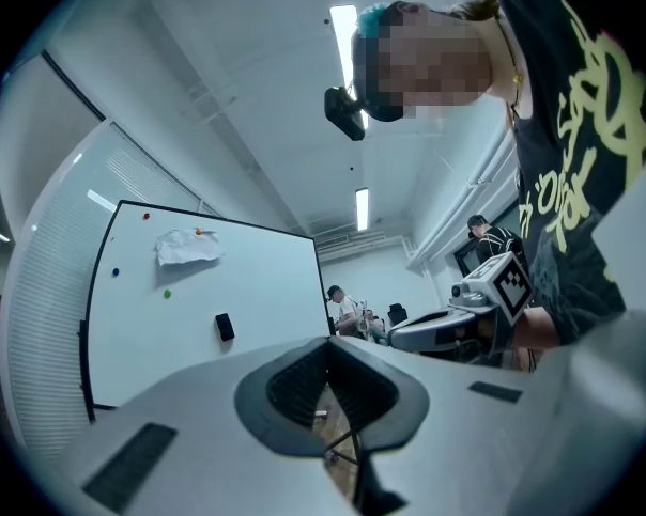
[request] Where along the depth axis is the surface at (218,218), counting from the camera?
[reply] 0.795 metres
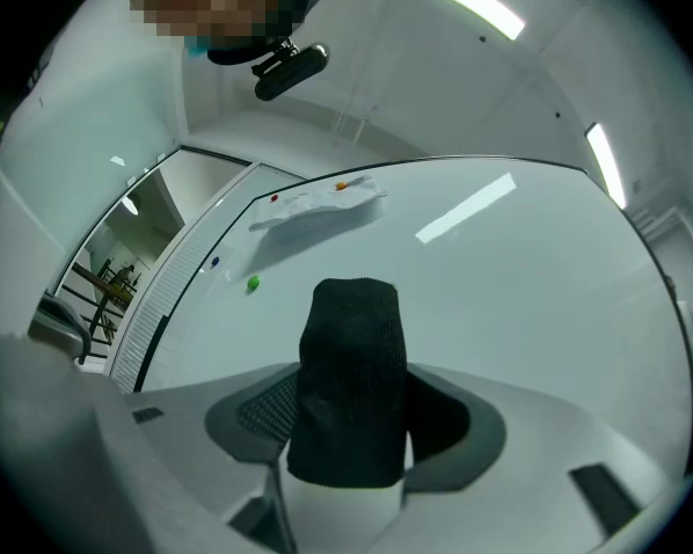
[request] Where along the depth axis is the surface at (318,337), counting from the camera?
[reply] 0.102 metres
